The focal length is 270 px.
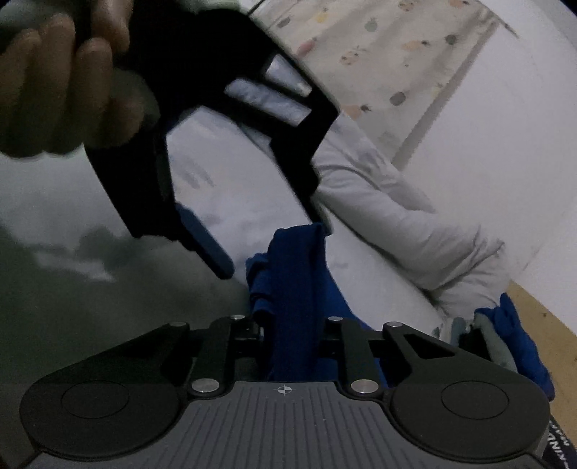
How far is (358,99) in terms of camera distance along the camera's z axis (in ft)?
3.822

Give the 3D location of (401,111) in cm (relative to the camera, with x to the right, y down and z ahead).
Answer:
(55.7, -65.8, 113.0)

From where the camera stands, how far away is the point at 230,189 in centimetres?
36.5

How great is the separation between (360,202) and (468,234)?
0.417 metres

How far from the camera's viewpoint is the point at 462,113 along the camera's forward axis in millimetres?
1024

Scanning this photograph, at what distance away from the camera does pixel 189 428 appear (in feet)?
0.137

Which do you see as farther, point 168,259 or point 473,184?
point 473,184

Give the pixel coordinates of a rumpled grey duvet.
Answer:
[397,224]

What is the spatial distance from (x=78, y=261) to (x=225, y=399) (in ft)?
0.489

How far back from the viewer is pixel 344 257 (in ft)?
1.671

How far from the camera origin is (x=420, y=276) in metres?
0.816

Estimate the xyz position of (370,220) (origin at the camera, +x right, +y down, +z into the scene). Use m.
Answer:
(0.228, -0.069, 0.722)

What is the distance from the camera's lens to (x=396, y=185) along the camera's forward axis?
0.909 metres

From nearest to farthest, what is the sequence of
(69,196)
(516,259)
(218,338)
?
(218,338) → (69,196) → (516,259)

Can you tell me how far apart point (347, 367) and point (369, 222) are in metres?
0.700

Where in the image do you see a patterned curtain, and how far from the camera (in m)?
(397, 54), 1.071 m

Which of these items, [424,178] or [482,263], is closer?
[482,263]

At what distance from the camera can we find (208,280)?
0.216 meters

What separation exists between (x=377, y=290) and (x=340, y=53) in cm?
125.4
